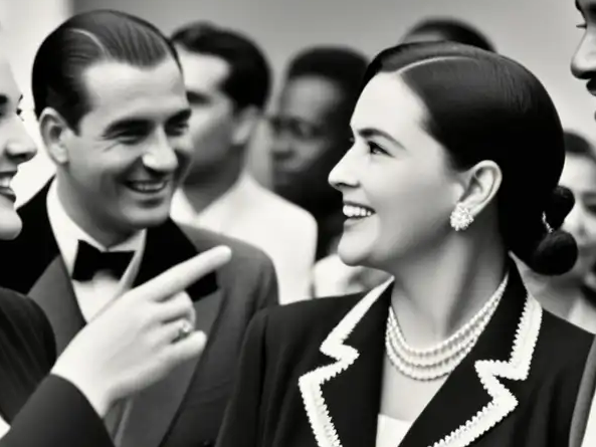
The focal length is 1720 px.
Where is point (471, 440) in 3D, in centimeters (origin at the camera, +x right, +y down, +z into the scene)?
(23, 29, 230)

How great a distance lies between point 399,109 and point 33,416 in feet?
2.14

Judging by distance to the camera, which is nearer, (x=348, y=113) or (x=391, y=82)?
(x=391, y=82)

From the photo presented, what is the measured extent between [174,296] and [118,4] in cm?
354

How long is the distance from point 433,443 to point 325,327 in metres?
0.27

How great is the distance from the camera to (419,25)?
3.92 meters

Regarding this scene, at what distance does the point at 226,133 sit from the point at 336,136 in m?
0.41

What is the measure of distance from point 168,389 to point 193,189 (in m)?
1.09

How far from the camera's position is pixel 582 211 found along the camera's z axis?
322cm

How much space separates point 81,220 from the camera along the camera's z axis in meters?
2.94

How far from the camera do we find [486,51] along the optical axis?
8.00ft

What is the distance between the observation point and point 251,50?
166 inches

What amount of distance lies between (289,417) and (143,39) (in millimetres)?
839

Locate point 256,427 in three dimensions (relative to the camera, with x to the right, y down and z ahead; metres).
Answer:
(-0.06, 0.29, 2.43)

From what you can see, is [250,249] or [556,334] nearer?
[556,334]

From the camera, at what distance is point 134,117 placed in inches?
114

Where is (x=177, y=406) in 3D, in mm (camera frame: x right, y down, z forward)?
(-204, 310, 2899)

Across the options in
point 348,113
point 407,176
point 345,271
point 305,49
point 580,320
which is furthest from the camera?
point 305,49

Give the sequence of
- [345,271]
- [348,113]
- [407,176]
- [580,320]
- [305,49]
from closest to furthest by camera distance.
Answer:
[407,176]
[580,320]
[345,271]
[348,113]
[305,49]

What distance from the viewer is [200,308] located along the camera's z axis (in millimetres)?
2957

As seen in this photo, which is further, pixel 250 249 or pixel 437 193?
pixel 250 249

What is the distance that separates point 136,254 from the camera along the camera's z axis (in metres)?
2.94

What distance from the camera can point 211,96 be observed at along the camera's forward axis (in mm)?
4093
